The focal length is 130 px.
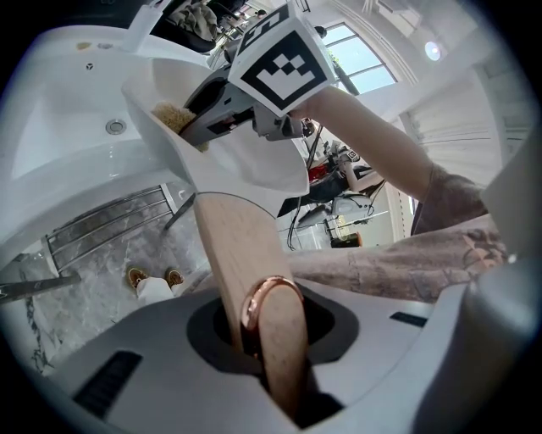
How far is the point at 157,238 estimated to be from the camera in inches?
26.42

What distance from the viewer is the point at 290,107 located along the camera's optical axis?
9.4 centimetres

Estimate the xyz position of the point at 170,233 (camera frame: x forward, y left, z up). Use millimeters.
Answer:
(757, 701, -120)

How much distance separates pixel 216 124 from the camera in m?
0.118

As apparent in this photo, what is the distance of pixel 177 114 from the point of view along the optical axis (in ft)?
0.357

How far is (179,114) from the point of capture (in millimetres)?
111

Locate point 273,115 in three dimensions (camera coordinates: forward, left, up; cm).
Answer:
(10.7, -0.2, 9.9)

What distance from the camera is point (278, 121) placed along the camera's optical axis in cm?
11.6

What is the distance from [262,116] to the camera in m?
0.106

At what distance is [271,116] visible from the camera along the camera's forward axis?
0.108m

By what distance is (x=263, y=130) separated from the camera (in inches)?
4.87
